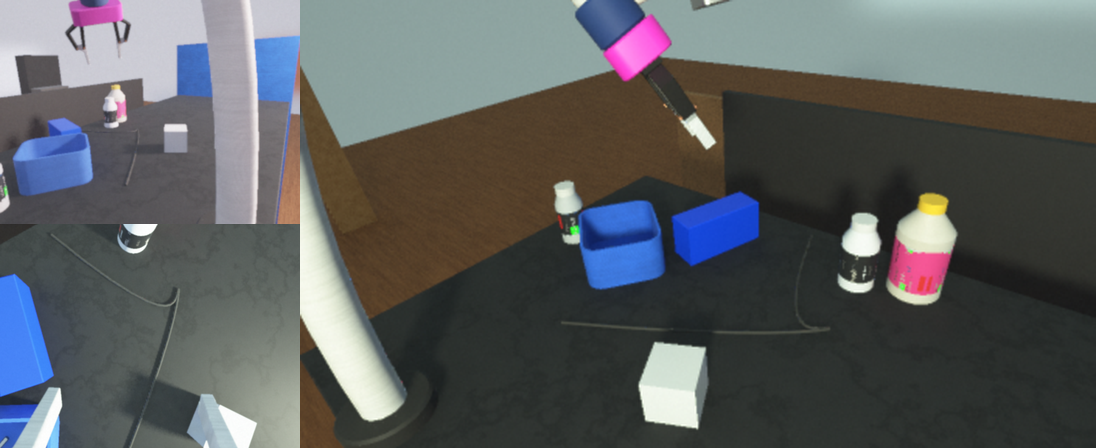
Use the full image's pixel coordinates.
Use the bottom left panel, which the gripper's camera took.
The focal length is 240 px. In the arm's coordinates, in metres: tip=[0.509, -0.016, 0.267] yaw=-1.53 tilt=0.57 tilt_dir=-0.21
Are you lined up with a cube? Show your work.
Cube: pixel (234, 424)
Going straight down, the gripper lands at: (106, 366)
Gap right in the image: about 0.161 m
Gap up in the image: about -0.063 m
Image right, in the arm's axes = (cos(yaw), sin(yaw)) = (cos(-1.53), sin(-1.53)) = (0.041, -0.999)
Image up, in the arm's axes = (-sin(yaw), cos(yaw)) = (0.999, 0.041)
Move = gap right * image right + gap up * image up = 0.161 * (0.041, -0.999) + (-0.063) * (0.999, 0.041) = (-0.056, -0.163) m
New position = tip + move = (0.509, -0.016) + (-0.056, -0.163) = (0.453, -0.179) m
Distance to move = sqrt((-0.056)^2 + (-0.163)^2) = 0.172 m
Lined up (within 0.02 m)? 0.172 >= 0.02, so no
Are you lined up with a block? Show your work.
Block: pixel (12, 334)
Going straight down, the gripper lands at: (106, 366)
Gap right in the image: about -0.110 m
Gap up in the image: about 0.037 m
Image right, in the arm's axes = (cos(yaw), sin(yaw)) = (cos(-1.53), sin(-1.53)) = (0.041, -0.999)
Image up, in the arm's axes = (-sin(yaw), cos(yaw)) = (0.999, 0.041)
Move = gap right * image right + gap up * image up = -0.110 * (0.041, -0.999) + 0.037 * (0.999, 0.041) = (0.032, 0.111) m
New position = tip + move = (0.509, -0.016) + (0.032, 0.111) = (0.541, 0.095) m
Distance to move = sqrt(0.032^2 + 0.111^2) = 0.116 m
Lined up (within 0.02 m)? 0.116 >= 0.02, so no
